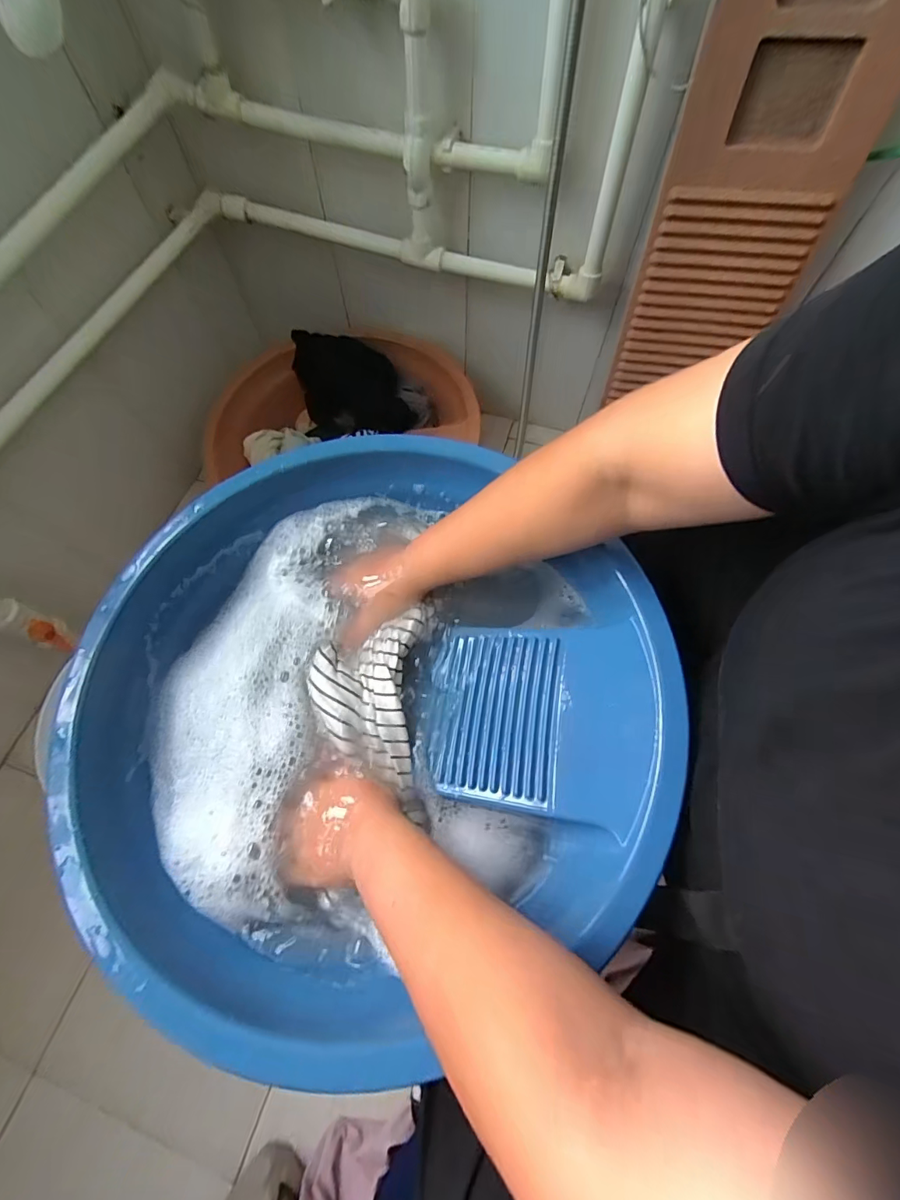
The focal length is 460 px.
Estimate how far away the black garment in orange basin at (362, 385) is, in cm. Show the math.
Opposite edges: (292, 330), (414, 428)
True span ≈ 30.5 cm
Apparent span = √((414 - 292)² + (428 - 330)²) = 156 px
Distance = focal length · true span / apparent span = 460 · 30.5 / 156 = 89.9 cm
